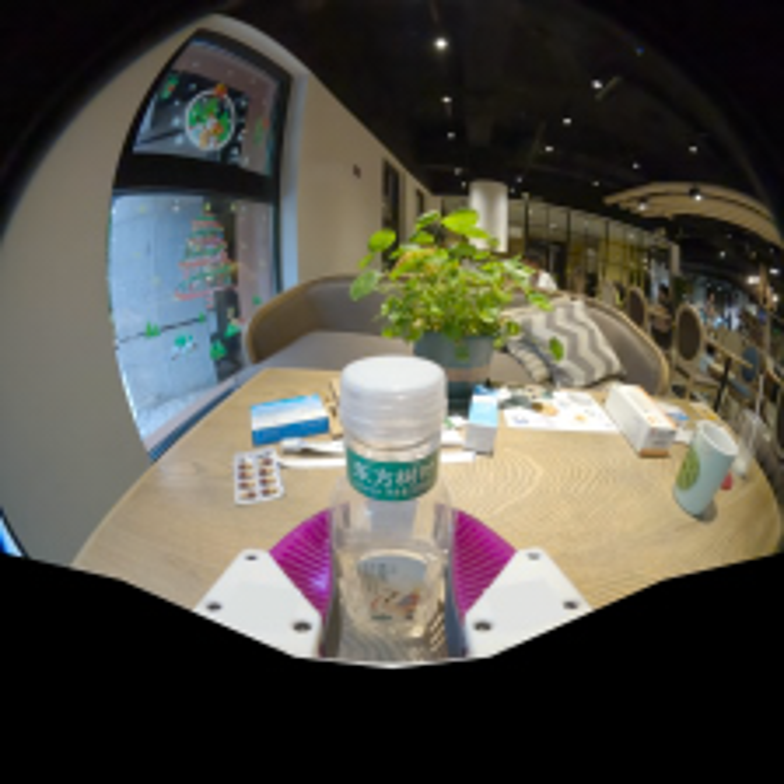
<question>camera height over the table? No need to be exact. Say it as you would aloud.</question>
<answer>nine inches</answer>
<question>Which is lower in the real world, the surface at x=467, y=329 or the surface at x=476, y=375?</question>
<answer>the surface at x=476, y=375</answer>
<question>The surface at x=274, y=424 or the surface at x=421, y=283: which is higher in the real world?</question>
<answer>the surface at x=421, y=283</answer>
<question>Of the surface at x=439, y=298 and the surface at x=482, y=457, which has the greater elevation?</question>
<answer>the surface at x=439, y=298</answer>
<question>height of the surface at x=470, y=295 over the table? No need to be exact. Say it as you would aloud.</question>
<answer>seven inches</answer>
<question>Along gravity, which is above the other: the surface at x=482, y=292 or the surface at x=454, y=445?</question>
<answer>the surface at x=482, y=292</answer>
